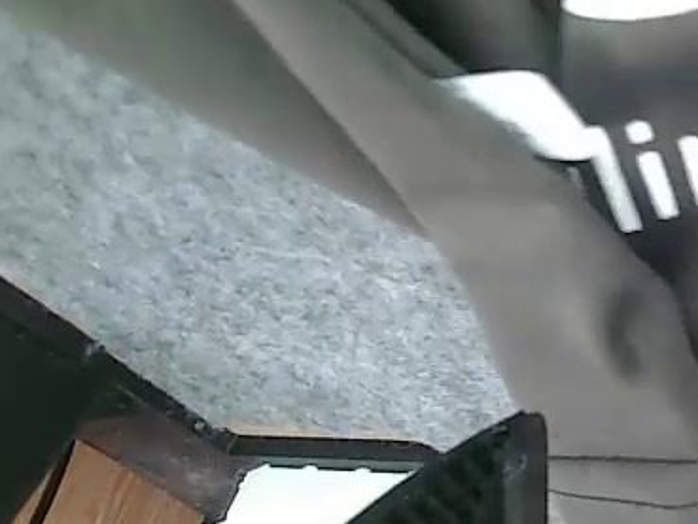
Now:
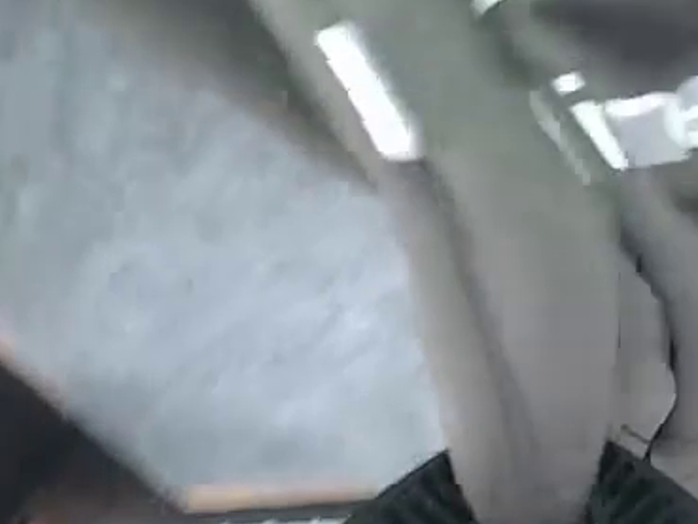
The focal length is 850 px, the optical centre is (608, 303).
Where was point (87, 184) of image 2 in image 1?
[76, 124]
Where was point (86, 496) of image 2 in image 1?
[127, 426]
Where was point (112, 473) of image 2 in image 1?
[151, 407]
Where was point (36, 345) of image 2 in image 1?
[52, 283]
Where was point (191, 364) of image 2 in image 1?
[220, 314]
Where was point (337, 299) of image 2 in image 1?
[375, 264]
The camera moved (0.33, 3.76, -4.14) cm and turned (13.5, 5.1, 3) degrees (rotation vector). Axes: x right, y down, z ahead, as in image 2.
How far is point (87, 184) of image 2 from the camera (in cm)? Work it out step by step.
Match in image 1: (76, 124)
Lens distortion: small
Without the rotation = (76, 124) rotated by (-13.5, -5.1, -3) degrees = (-29, 353)
Shift in y = 353 - 184 = 169 px
Pixels from centre = 353 - 303 = 50 px
Depth = (focal length * move down - pixels from centre * move ahead) / shift = (850 * 3.76 - 50 * (-4.14)) / 169 = (3196 - (-207)) / 169 = 3403 / 169 = 20.1 cm
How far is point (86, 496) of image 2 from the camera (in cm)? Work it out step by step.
Match in image 1: (127, 426)
Lens distortion: small
Without the rotation = (127, 426) rotated by (-13.5, -5.1, -3) degrees = (-5, 688)
Shift in y = 688 - 496 = 192 px
Pixels from centre = 688 - 303 = 385 px
Depth = (focal length * move down - pixels from centre * move ahead) / shift = (850 * 3.76 - 385 * (-4.14)) / 192 = (3196 - (-1593.9)) / 192 = 4789.9 / 192 = 24.9 cm
